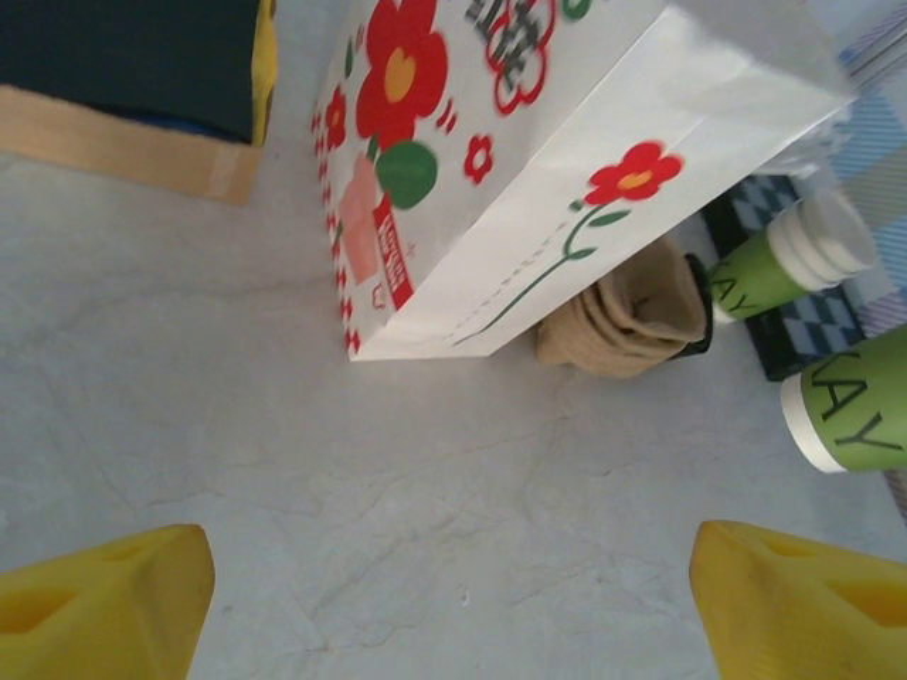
1. Would shifting the gripper to the right, as the camera sees it, shrink its sideways misalignment with the lidless green cup at (845,404)?
yes
2. Before grasping, the arm should get the lidless green cup at (845,404) into the image centre. Should the camera yaw left or right?
right
